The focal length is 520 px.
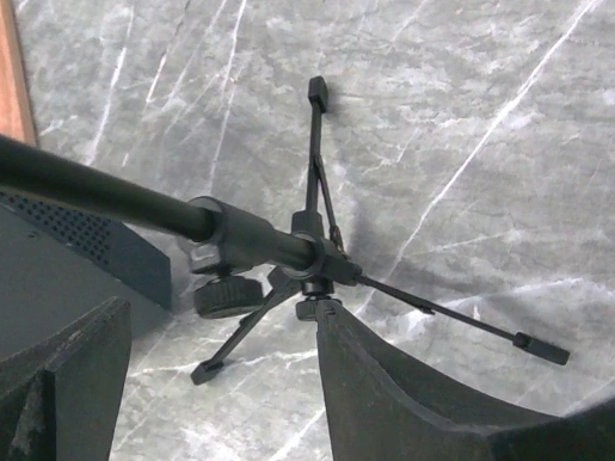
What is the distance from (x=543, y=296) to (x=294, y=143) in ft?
0.528

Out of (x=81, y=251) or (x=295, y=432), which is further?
(x=295, y=432)

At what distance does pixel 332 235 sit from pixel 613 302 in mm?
137

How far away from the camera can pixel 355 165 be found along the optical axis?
12.18 inches

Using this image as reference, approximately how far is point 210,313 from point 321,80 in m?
0.199

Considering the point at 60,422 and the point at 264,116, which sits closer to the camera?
the point at 60,422

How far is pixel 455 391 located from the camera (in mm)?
86

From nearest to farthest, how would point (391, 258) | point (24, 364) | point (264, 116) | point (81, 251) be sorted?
point (24, 364)
point (81, 251)
point (391, 258)
point (264, 116)

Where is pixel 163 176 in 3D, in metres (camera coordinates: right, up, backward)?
(-0.102, 0.038, -0.356)

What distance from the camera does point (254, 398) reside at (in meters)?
0.308

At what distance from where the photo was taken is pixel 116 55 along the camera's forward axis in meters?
0.389

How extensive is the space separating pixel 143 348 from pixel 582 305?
0.842ft

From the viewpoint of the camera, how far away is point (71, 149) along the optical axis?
0.391 meters

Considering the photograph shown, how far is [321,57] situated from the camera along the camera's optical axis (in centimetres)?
32.8

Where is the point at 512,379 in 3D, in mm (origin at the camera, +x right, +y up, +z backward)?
(99, -73, -265)

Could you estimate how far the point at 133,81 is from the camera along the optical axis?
0.379 m

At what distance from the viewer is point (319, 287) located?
0.794ft

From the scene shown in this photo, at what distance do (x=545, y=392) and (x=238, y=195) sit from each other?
20.1 centimetres

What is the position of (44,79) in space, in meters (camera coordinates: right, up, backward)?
(-0.221, 0.128, -0.414)

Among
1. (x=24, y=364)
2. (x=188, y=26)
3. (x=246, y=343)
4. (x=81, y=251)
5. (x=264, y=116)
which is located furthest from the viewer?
(x=188, y=26)

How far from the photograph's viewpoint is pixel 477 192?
0.285 m

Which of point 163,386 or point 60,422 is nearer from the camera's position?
point 60,422

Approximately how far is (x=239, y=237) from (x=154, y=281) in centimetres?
15.2
